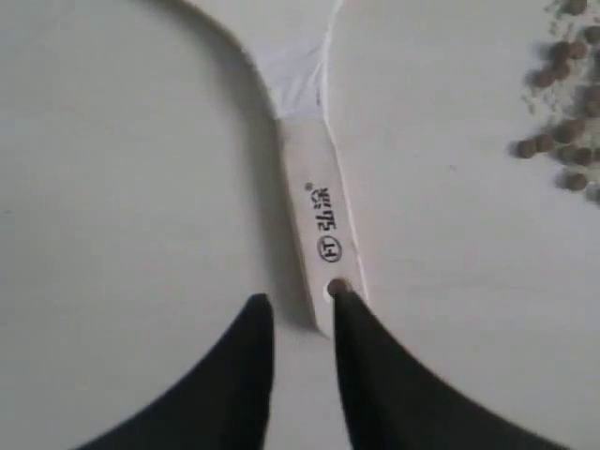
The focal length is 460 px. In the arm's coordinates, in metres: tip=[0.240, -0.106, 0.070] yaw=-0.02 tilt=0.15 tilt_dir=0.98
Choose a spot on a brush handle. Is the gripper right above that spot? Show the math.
Brush handle: at (319, 207)
Where the gripper would land: (285, 230)
Error right in the image ≈ 0.013 m
Error up in the image ≈ 0.013 m
Image right, in the arm's axes = (cos(yaw), sin(yaw)) = (cos(-0.02), sin(-0.02)) = (1.000, -0.020)
Image up, in the arm's axes = (-sin(yaw), cos(yaw)) = (0.020, 1.000)
Move = error right × image right + error up × image up = 0.013 × (1.000, -0.020) + 0.013 × (0.020, 1.000) = (0.013, 0.013) m
Goal = tip + move = (0.240, -0.106) + (0.013, 0.013) = (0.253, -0.093) m
Length of the move = √(0.013² + 0.013²) = 0.018 m
Lined up (within 0.02 m)? 0.018 < 0.02, so yes
